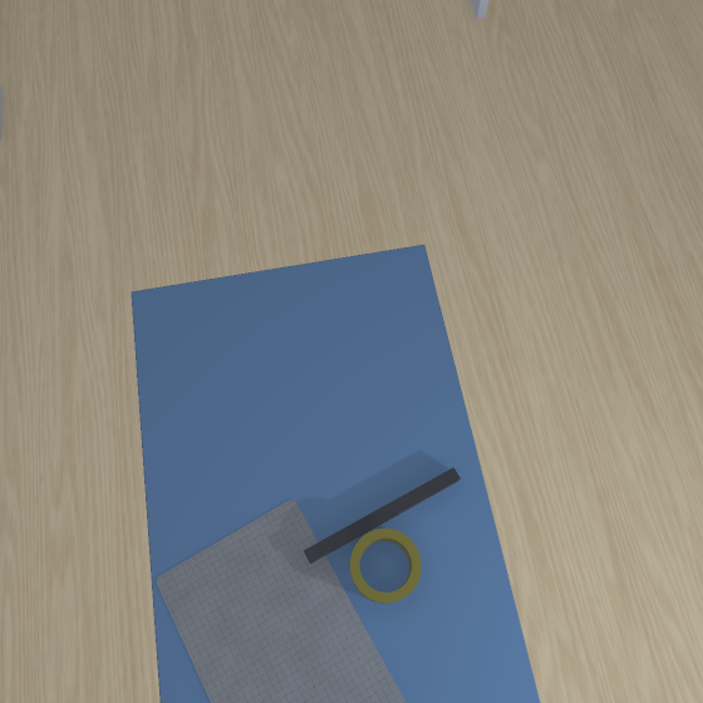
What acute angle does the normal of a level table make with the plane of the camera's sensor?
About 69°
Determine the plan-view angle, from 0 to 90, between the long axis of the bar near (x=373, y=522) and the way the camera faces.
About 62°
